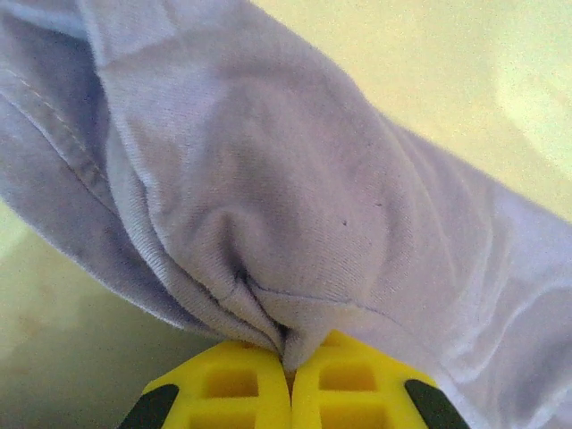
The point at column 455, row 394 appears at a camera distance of 19 cm.
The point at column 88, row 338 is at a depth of 13 cm.
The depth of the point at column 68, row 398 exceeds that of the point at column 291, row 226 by 4 cm.
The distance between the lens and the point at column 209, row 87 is 10 cm.
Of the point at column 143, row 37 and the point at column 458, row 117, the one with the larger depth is the point at column 458, row 117.
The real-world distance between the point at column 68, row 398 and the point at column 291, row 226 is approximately 11 cm.
